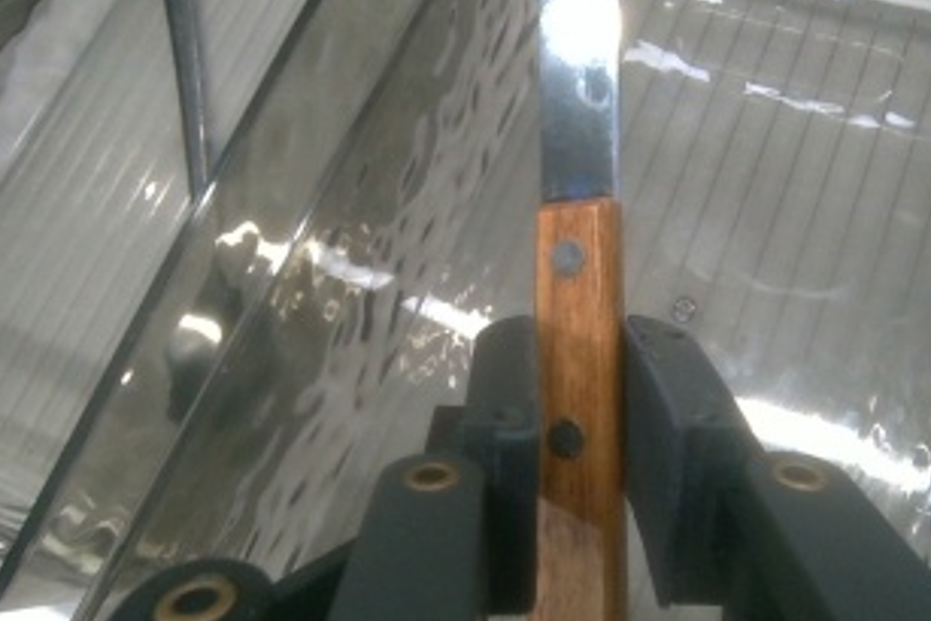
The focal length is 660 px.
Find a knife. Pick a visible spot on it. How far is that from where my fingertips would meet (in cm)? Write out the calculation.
Where the fingertips would meet: pixel (572, 362), depth ≈ 11.2 cm
Knife: pixel (577, 619), depth ≈ 8.2 cm
Ahead = object depth − fingertip depth = 8.2 − 11.2 = -3.0 cm
Right of the fingertips ≈ -0.2 cm
Down from the fingertips ≈ 3.0 cm
Distance = √(ahead² + right² + down²) = √((-3.0)² + (-0.2)² + 3.0²) = 4.2 cm
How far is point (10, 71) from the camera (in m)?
0.243
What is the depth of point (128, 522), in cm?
12.0
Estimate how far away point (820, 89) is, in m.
0.211
